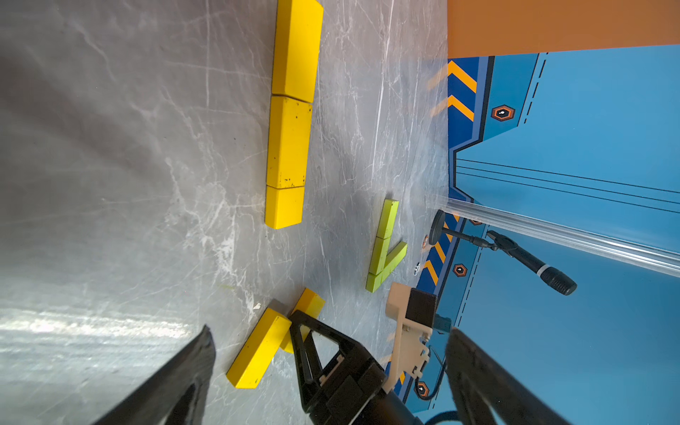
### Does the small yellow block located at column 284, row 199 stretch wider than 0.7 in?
yes

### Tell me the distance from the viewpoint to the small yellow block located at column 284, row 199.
7.2 in

